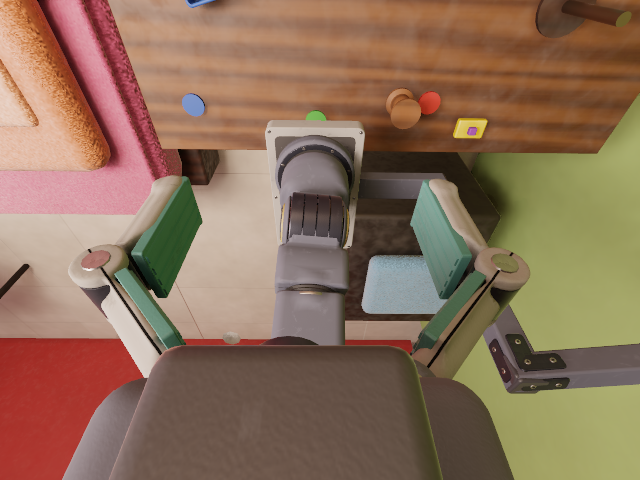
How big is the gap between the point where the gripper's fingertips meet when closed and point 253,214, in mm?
1762

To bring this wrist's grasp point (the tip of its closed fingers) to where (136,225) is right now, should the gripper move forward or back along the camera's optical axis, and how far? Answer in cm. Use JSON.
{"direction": "back", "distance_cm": 3.3}

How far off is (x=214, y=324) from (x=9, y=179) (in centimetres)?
186.7

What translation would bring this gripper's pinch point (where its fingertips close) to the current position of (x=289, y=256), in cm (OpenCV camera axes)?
(-3.1, 3.7, 22.8)

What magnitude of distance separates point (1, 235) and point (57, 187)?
135.7cm

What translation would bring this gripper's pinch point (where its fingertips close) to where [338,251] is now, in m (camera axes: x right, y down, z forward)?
(0.029, 0.032, 0.243)

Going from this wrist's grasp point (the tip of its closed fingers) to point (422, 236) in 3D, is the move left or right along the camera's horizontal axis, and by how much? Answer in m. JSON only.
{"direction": "right", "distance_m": 0.049}

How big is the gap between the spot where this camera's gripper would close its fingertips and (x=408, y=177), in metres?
0.469

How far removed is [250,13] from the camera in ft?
1.718

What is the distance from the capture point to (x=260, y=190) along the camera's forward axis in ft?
5.669

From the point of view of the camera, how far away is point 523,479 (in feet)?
3.972

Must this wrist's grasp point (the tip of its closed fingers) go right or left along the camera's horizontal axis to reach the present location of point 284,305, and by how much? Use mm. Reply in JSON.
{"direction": "left", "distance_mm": 33}

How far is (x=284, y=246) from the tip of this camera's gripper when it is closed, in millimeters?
243

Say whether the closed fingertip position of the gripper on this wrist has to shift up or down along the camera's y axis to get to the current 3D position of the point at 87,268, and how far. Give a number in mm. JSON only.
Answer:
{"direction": "down", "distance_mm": 26}

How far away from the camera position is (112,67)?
35.05 inches

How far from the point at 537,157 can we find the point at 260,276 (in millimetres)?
1765

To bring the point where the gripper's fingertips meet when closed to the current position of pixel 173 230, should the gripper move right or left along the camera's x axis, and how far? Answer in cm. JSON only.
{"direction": "left", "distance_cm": 4.8}

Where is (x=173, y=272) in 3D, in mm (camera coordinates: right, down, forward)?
(-54, 12, 113)

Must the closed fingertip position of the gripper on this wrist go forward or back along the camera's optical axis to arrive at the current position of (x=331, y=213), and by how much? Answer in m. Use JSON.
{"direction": "forward", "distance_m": 0.245}

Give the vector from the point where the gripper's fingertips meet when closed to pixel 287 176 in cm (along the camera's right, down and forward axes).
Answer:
(-4.1, -7.4, 30.8)
